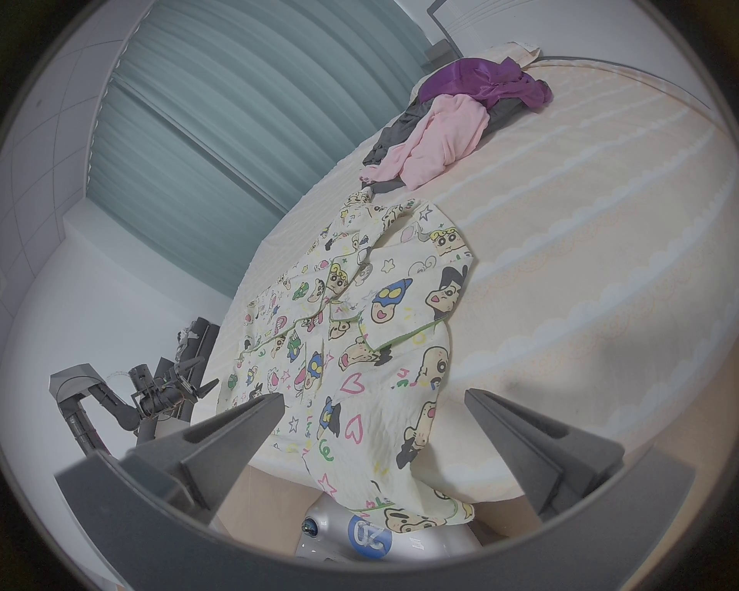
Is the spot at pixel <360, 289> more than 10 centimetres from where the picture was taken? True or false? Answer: true
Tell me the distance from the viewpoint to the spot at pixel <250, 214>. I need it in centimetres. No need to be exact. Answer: 159 centimetres or so.
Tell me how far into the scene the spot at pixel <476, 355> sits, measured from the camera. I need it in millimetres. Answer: Maybe 140 millimetres.
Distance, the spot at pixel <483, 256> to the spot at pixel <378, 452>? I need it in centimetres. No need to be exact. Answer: Roughly 19 centimetres.
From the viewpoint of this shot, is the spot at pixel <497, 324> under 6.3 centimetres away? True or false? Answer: false
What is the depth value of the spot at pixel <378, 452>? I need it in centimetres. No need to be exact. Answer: The depth is 13 centimetres.
